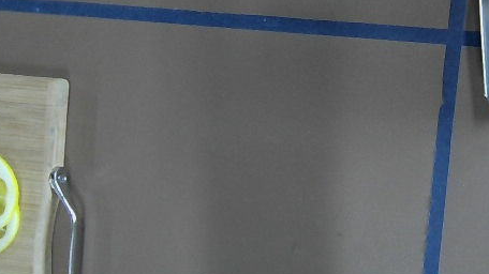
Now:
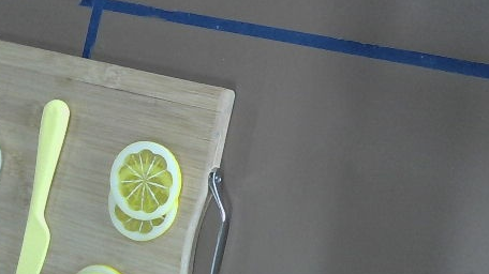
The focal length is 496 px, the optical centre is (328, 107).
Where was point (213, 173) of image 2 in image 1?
[55, 173]
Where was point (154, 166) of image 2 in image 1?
out of view
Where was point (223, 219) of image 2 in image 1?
[74, 221]
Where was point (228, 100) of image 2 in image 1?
[60, 90]
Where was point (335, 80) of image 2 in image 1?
[176, 55]
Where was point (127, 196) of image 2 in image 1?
out of view
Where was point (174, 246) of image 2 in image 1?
[22, 258]
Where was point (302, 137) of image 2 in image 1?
[150, 121]
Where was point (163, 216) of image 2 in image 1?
[4, 228]
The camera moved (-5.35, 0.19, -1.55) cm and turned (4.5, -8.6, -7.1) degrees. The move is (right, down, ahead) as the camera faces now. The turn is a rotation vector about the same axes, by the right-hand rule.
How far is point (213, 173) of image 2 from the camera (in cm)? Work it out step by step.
Match in image 1: (55, 173)
Lens distortion: small
Corrected for the turn = (55, 173) rotated by (-4.5, 8.6, 7.1) degrees = (135, 179)
Shift in x = 135 − 213 = -78 px
Pixels from centre = 135 − 328 = -193 px
Depth = (focal length × move right − pixels from centre × move ahead) / shift = (496 × (-5.35) − (-193) × (-1.55)) / (-78) = (-2653.6 − 299.15) / (-78) = -2952.75 / (-78) = 37.9 cm
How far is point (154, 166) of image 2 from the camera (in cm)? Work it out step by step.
Match in image 1: out of view, so can't triangulate
Depth by eye ≈ 37.3 cm
